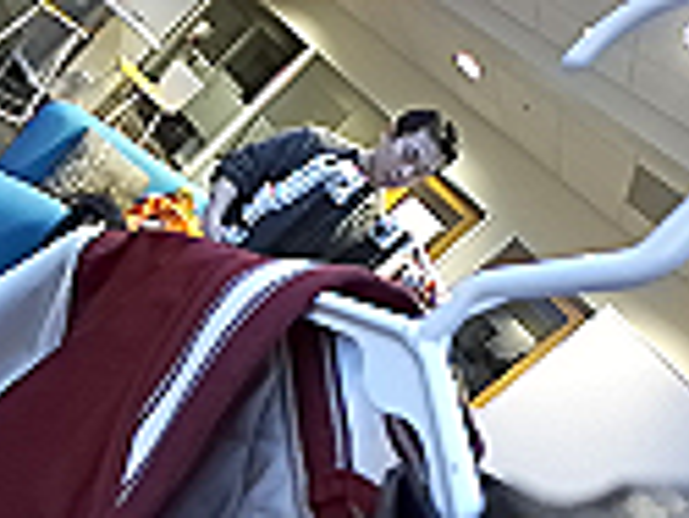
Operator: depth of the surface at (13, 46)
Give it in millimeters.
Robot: It's about 3209 millimeters away.
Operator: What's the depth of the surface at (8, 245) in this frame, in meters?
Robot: I'd estimate 1.042 meters.
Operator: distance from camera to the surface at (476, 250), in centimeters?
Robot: 380.2 centimeters, roughly.
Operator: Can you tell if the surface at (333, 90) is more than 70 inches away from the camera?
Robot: yes
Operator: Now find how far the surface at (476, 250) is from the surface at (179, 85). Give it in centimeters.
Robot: Straight line: 250.7 centimeters.
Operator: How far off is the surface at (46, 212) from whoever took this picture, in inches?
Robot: Somewhere near 43.3 inches.
